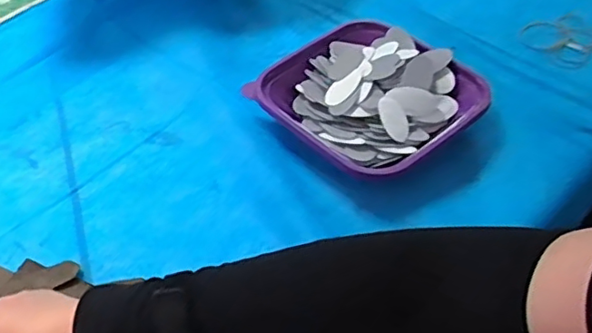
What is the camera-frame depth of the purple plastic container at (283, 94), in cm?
59.1
